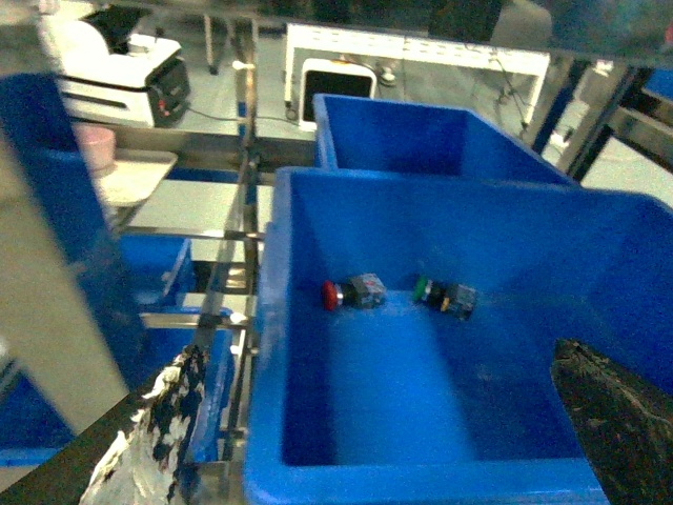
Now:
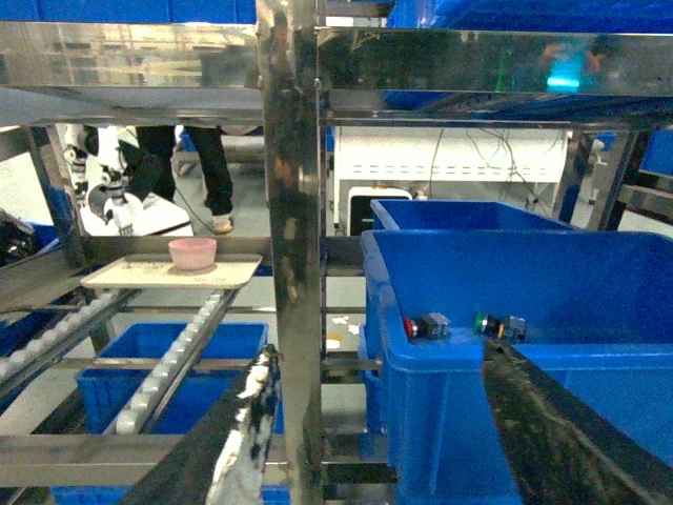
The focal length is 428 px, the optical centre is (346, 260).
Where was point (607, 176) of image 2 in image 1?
[603, 91]
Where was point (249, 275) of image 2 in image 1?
[155, 184]
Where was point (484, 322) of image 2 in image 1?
[427, 289]
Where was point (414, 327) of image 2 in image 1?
[339, 295]
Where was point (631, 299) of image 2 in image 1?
[599, 268]
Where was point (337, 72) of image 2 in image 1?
out of view
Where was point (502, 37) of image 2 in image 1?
out of view
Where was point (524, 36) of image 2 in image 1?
out of view
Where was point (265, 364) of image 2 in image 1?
on the gripper
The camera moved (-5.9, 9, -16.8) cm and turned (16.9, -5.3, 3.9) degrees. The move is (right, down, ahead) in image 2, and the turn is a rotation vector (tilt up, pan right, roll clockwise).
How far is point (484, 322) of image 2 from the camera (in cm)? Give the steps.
Same point in image 1: (427, 289)
Lens distortion: small
With the camera's turn undone = (427, 289) rotated by (-16.9, 5.3, -3.9) degrees = (482, 417)
Disparity in y = 417 - 322 = 95 px
Pixels from centre = 417 - 260 = 157 px
Depth = (focal length · move down - pixels from centre · move ahead) / disparity = (428 · 9 - 157 · (-16.8)) / 95 = (3852 - (-2637.6)) / 95 = 6489.6 / 95 = 68.3 cm
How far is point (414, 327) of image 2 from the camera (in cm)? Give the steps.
Same point in image 1: (339, 295)
Lens distortion: small
With the camera's turn undone = (339, 295) rotated by (-16.9, 5.3, -3.9) degrees = (387, 429)
Disparity in y = 429 - 327 = 102 px
Pixels from centre = 429 - 260 = 169 px
Depth = (focal length · move down - pixels from centre · move ahead) / disparity = (428 · 9 - 169 · (-16.8)) / 102 = (3852 - (-2839.2)) / 102 = 6691.2 / 102 = 65.6 cm
